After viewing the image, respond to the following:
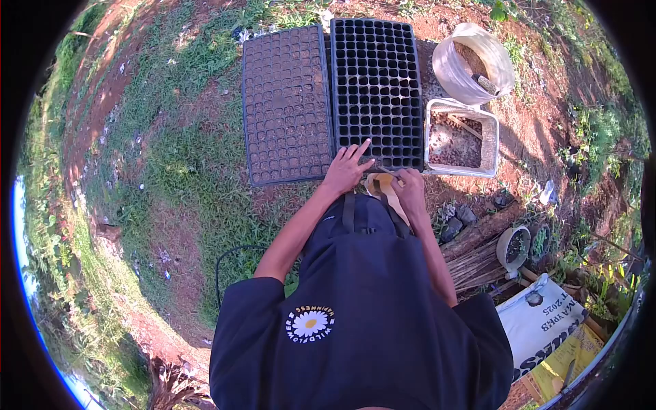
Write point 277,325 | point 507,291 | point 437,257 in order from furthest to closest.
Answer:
point 507,291
point 437,257
point 277,325

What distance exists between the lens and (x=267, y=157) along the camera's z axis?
60.8cm

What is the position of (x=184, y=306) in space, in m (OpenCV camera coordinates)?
(-1.792, 1.185, 1.787)

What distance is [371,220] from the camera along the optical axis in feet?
1.409

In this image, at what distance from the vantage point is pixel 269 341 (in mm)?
201

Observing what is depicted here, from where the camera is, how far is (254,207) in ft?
4.836

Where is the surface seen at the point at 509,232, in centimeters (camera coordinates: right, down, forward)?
(123.1, 18.3, 110.8)

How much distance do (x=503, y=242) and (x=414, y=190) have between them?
1.137 metres

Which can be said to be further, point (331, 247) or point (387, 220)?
point (387, 220)

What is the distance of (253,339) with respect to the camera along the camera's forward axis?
202 millimetres

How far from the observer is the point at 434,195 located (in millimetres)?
1349

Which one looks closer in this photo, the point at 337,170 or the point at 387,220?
the point at 387,220

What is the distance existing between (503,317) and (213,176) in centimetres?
229.6

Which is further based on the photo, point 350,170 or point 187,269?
point 187,269

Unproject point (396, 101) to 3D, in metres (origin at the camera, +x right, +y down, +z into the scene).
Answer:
(0.188, -0.330, 0.579)

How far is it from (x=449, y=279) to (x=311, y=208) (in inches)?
14.07

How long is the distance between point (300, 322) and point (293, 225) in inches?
8.92

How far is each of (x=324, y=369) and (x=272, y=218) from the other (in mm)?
1366

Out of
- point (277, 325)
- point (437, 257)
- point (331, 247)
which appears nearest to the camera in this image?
point (277, 325)

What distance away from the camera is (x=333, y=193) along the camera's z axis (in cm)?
51.9

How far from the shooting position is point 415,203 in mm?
477

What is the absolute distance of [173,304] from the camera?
1835mm

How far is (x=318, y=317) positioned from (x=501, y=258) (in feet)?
5.022
